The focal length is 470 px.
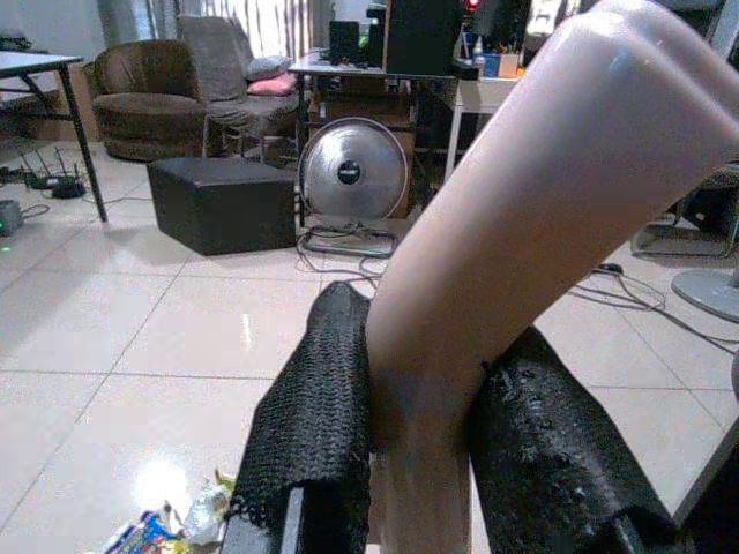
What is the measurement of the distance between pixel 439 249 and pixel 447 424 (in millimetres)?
29

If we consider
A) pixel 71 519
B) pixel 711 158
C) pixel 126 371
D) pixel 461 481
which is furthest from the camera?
pixel 126 371

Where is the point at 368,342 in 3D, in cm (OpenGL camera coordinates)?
(0.0, -1.2, -7.6)

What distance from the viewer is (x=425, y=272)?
0.07 metres

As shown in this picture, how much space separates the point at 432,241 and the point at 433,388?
0.87 inches

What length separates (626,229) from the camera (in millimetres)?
63

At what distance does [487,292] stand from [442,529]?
52 mm

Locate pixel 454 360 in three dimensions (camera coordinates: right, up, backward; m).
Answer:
(0.012, -0.013, -0.068)

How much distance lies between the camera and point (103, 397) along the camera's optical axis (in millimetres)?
1116

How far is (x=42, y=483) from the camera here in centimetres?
91.9

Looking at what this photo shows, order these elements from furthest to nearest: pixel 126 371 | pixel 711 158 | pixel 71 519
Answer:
pixel 126 371 → pixel 71 519 → pixel 711 158

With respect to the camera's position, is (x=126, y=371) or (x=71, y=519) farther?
(x=126, y=371)

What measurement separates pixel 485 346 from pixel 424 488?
0.03 m

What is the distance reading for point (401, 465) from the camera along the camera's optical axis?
0.262ft

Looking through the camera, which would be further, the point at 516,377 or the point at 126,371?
the point at 126,371

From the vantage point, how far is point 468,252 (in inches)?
2.47

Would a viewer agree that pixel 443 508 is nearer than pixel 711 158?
No

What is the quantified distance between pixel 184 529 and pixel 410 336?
0.94m

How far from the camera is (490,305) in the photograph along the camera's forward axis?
64mm

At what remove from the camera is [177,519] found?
0.86 metres

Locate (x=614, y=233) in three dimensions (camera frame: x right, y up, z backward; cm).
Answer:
(3.2, 0.5, -6.2)

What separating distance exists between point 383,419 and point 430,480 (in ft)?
0.05

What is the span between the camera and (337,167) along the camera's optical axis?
175.8 centimetres
